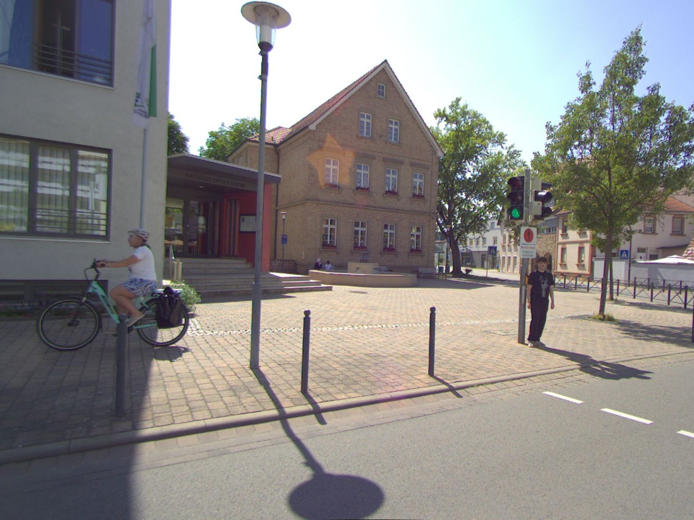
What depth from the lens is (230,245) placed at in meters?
18.8

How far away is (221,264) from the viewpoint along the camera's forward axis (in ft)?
55.8

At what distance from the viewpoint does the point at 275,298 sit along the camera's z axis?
1283 cm

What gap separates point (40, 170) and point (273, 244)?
25.9 m

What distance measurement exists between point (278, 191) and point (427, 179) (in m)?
12.2

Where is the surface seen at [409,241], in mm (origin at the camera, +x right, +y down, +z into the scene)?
(5533, -1573, 37166)

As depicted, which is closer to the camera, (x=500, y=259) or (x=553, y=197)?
(x=553, y=197)

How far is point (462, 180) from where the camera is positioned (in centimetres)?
3898

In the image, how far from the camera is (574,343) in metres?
7.92

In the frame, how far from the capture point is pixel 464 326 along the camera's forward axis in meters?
9.40

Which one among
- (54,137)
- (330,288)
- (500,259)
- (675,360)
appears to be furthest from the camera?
(500,259)

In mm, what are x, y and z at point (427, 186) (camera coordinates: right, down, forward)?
(6547, -5674, 34235)

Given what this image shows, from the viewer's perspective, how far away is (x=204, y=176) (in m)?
15.8

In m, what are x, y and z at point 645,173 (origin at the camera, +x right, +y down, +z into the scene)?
(7.28, -2.04, 9.93)

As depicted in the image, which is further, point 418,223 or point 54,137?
point 418,223

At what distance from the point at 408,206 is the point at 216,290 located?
74.3 ft

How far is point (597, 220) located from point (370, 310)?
708cm

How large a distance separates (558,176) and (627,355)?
5.99m

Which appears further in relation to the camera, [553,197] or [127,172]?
[553,197]

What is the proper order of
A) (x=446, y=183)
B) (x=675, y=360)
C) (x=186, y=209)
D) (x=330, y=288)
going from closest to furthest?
(x=675, y=360) < (x=330, y=288) < (x=186, y=209) < (x=446, y=183)

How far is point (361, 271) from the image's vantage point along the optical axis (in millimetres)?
21471

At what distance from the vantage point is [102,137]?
31.8ft

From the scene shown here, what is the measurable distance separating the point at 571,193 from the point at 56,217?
45.4 ft
